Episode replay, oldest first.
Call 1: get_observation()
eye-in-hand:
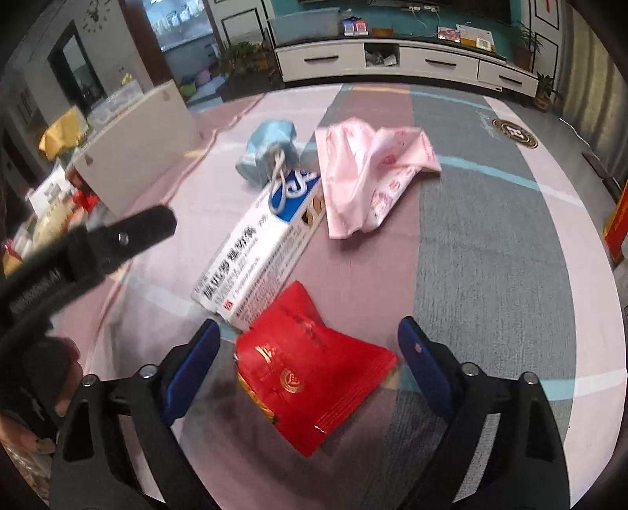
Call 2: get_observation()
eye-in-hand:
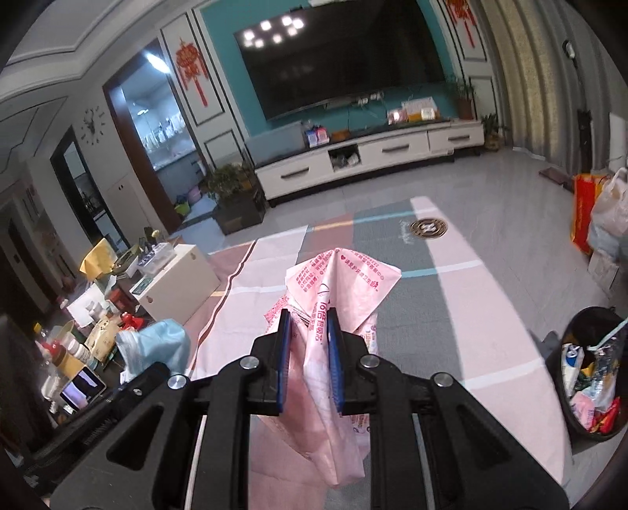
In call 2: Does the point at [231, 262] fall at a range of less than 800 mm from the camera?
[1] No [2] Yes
[2] Yes
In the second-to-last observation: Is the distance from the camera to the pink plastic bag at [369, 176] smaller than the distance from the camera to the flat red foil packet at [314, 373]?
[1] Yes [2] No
[2] No
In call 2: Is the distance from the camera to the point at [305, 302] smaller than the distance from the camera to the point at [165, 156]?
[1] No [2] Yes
[2] Yes
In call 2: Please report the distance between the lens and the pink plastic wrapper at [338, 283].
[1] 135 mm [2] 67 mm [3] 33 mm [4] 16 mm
[1] 135 mm
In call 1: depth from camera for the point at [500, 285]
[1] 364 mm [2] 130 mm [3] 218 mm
[2] 130 mm
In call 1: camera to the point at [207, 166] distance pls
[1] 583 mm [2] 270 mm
[2] 270 mm
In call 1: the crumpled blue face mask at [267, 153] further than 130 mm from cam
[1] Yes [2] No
[1] Yes
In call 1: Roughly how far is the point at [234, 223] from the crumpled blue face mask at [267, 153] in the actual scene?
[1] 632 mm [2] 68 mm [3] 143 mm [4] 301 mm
[2] 68 mm
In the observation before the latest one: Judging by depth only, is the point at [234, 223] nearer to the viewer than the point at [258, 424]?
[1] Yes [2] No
[2] No
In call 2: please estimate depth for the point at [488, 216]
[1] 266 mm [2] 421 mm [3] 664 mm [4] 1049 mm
[4] 1049 mm
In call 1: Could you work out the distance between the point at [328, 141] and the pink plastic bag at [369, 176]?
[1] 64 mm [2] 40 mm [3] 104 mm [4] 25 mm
[2] 40 mm
